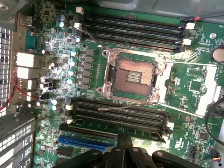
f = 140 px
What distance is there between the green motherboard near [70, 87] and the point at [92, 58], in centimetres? ~5.7 cm
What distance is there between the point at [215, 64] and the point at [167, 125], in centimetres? ~11.3 cm
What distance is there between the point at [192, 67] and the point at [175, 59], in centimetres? ~2.7 cm
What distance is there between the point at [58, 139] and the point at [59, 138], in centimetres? ~0.2 cm
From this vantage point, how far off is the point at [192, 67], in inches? Roughly 7.9 in.
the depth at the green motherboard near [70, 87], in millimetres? Approximately 214 mm.
